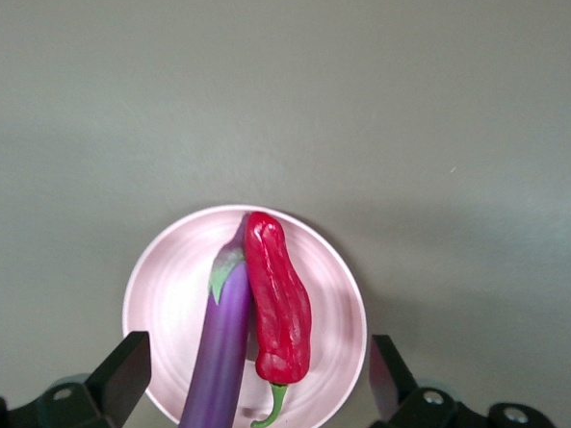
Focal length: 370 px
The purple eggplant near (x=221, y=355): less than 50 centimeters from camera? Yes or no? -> Yes
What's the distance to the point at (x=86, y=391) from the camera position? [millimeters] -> 106
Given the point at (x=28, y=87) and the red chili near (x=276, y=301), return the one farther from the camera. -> point at (x=28, y=87)
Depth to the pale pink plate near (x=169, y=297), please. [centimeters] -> 32.4
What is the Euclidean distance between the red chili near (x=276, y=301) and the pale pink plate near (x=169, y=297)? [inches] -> 4.2
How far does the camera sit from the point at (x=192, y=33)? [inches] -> 12.5
